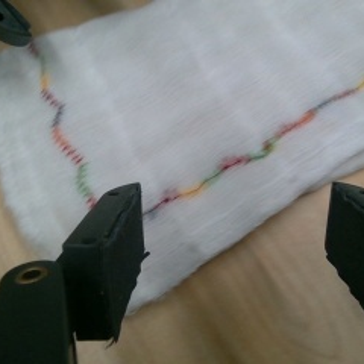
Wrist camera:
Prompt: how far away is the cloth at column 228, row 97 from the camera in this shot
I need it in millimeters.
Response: 162 millimeters

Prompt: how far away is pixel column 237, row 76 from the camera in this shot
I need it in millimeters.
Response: 167 millimeters

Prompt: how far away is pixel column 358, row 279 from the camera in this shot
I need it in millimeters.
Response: 79 millimeters

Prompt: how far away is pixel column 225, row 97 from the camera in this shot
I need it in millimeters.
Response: 162 millimeters

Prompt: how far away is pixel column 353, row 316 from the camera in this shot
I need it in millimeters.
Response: 120 millimeters

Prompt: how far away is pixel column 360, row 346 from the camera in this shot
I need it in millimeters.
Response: 115 millimeters

